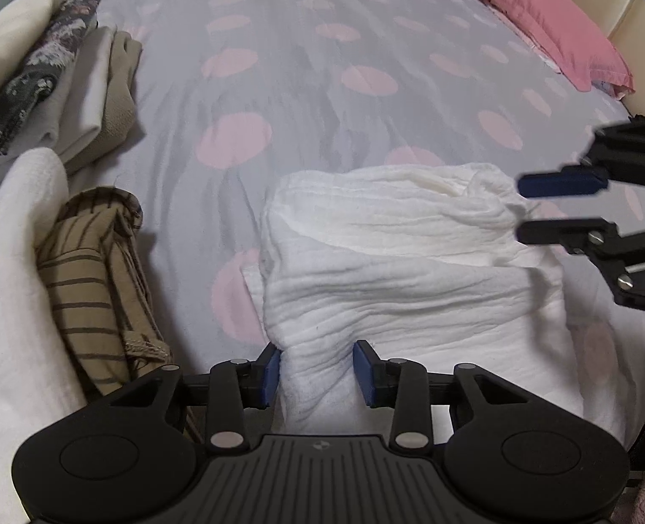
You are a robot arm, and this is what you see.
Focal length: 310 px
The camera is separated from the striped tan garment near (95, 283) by 11.1 centimetres.
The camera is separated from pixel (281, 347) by 14.4 centimetres.
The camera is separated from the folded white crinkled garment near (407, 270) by 15.9 centimetres.
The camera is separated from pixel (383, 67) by 34.5 centimetres.
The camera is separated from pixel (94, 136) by 19.8 centimetres.
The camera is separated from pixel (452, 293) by 16.5 centimetres.
